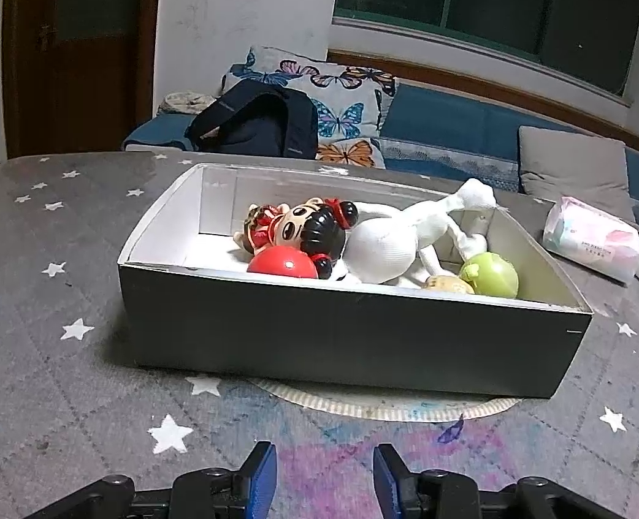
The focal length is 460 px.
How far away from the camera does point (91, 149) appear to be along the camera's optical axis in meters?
2.187

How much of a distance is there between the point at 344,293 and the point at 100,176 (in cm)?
46.4

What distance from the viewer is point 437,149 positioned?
1914 millimetres

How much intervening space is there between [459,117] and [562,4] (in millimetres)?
1399

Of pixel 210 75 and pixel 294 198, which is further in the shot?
pixel 210 75

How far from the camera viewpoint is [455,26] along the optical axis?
2387mm

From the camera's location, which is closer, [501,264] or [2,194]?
[501,264]

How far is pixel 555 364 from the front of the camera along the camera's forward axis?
0.254 meters

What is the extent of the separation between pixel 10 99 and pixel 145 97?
2.502 feet

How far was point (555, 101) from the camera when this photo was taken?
2.265 m

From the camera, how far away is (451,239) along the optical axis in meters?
0.406

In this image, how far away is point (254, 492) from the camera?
0.100 metres

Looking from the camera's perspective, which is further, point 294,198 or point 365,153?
point 365,153

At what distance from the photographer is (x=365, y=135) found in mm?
1690

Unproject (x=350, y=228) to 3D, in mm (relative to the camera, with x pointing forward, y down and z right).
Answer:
(343, -24, 23)

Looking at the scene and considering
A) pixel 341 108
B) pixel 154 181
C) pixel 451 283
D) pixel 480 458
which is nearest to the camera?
pixel 480 458

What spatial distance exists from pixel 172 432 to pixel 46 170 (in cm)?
52.9

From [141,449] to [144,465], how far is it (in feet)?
0.036

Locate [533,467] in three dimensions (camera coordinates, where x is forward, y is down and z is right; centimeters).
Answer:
(21.7, 11.2, 12.1)

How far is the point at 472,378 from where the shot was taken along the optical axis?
0.842ft

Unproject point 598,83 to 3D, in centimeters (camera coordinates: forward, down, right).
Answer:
(246.7, -126.6, 180.5)

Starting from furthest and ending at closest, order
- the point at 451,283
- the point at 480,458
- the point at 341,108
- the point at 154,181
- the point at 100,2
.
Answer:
1. the point at 100,2
2. the point at 341,108
3. the point at 154,181
4. the point at 451,283
5. the point at 480,458

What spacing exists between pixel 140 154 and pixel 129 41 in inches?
68.11
